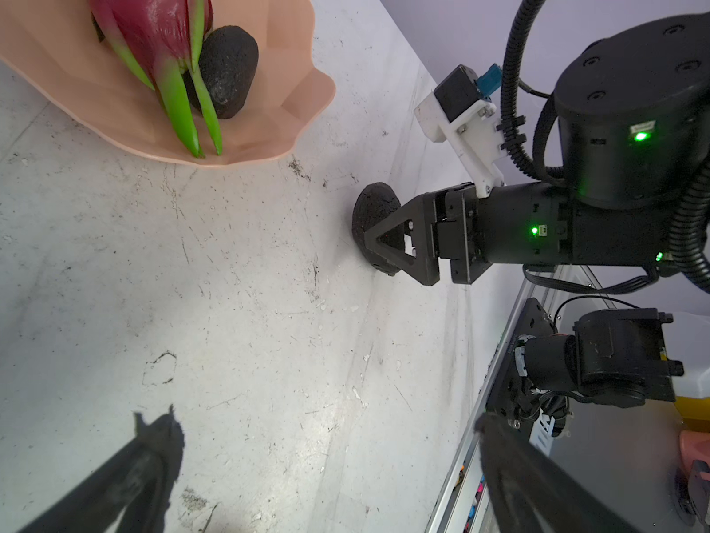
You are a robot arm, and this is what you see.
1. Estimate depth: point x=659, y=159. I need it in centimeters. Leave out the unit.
14.2
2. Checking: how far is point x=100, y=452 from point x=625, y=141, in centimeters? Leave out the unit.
32.6
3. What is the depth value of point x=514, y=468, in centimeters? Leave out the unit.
8.2
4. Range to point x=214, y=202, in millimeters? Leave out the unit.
257
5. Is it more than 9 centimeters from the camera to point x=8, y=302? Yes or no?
Yes.
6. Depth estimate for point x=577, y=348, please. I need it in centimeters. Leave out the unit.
36.4
